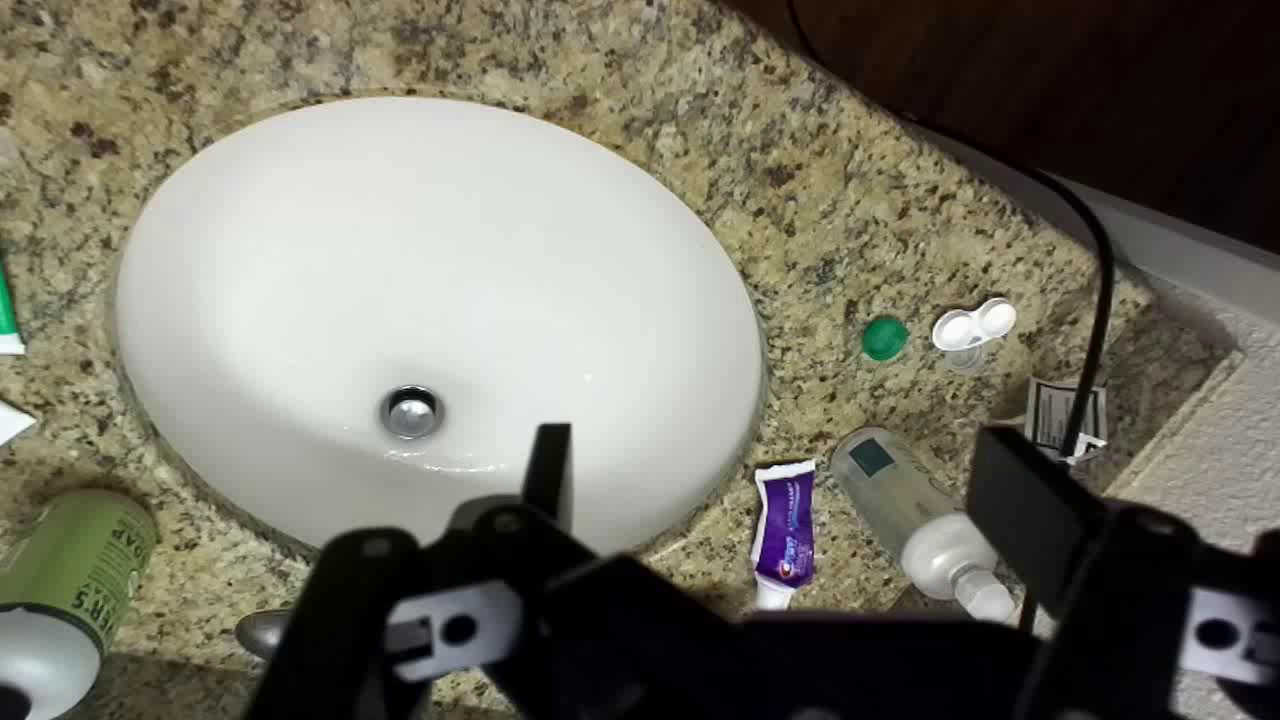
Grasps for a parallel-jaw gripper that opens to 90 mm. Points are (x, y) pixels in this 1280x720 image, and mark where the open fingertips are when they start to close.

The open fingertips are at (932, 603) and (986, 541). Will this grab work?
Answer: Yes

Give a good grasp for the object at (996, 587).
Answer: [[937, 612], [981, 535]]

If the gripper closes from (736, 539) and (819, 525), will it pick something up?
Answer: Yes

